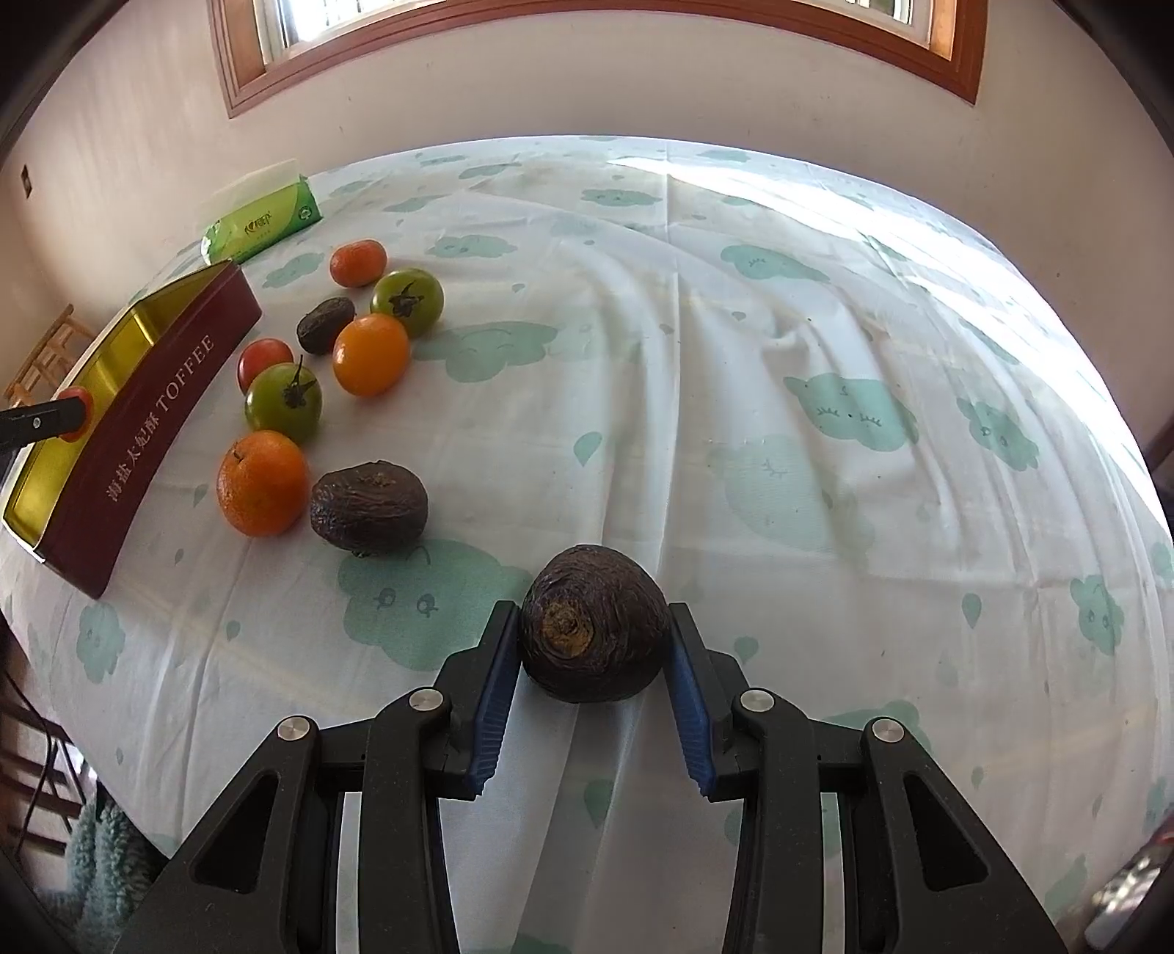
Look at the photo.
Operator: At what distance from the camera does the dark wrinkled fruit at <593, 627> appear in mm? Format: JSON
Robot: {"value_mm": 102}
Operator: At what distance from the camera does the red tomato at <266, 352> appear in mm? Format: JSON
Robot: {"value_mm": 174}
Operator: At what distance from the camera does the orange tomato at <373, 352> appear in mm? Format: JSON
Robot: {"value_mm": 167}
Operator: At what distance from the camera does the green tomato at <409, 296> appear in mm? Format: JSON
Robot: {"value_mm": 184}
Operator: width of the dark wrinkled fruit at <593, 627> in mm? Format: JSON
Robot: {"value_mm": 38}
